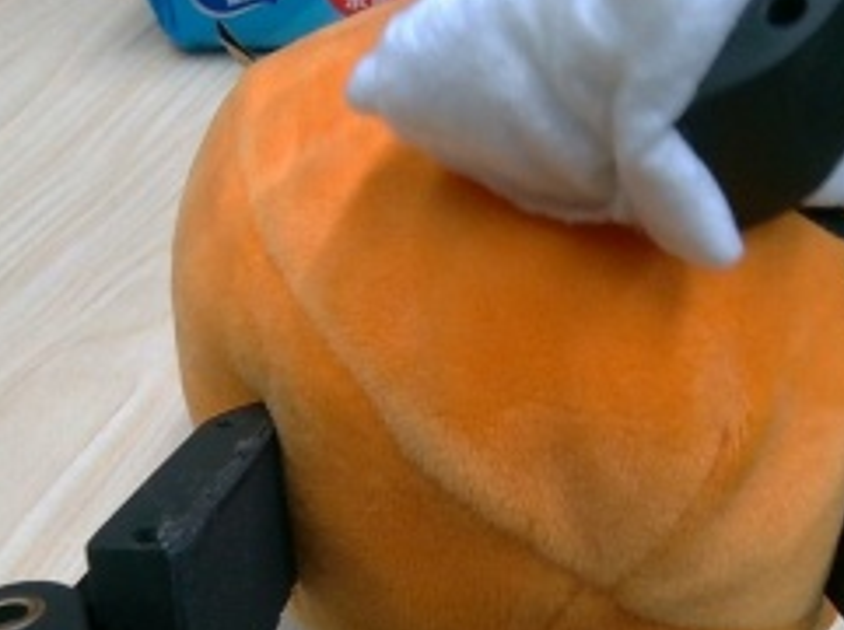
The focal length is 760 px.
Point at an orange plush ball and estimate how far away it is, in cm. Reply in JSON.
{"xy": [565, 404], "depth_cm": 7.7}
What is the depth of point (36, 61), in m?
0.29
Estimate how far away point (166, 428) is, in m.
0.18
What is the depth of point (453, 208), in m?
0.07
